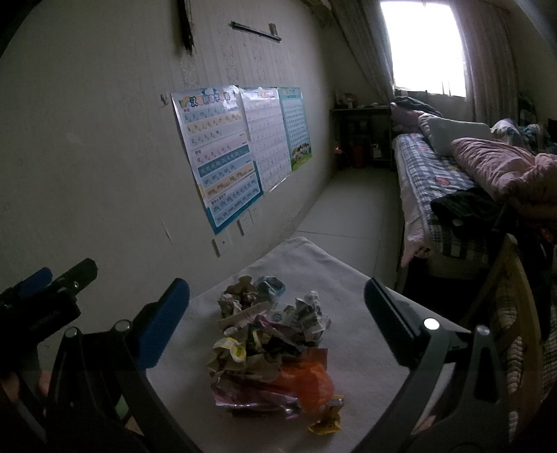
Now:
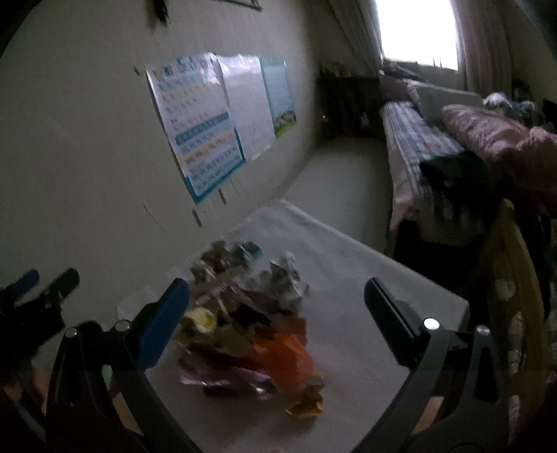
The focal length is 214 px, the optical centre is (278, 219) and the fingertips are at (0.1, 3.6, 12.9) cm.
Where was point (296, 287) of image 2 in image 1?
[320, 321]
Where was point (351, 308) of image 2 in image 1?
[366, 339]
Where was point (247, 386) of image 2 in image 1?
[275, 408]
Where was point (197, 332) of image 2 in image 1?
[231, 360]
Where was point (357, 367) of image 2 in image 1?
[371, 390]
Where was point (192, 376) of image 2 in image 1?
[223, 399]
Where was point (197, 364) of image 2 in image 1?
[228, 388]
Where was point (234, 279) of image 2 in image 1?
[262, 313]
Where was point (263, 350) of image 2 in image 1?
[290, 377]
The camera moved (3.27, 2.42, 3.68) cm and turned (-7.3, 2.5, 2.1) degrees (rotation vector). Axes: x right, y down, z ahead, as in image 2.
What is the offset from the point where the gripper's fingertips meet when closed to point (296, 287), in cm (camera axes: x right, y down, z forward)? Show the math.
Match in image 1: (320, 321)
Lens distortion: too large to triangulate
Depth by eye ≈ 32.5 cm
Right of the camera ≈ 2.9 cm
Down from the camera ≈ 10.6 cm
Offset = (right, down, depth) − fingertips = (2.9, 10.6, 32.5) − (0.1, 3.6, 12.9) = (2.8, 7.0, 19.6) cm
Is that point where the fingertips would close? no
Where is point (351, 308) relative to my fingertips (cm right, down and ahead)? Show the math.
Match in image 1: (366, 339)
Lens distortion: too large to triangulate
Depth by eye ≈ 31.2 cm
Right of the camera ≈ 11.9 cm
Down from the camera ≈ 14.5 cm
Offset = (right, down, depth) − fingertips = (11.9, 14.5, 31.2) − (0.1, 3.6, 12.9) = (11.8, 10.9, 18.3) cm
Is that point where the fingertips would close? no
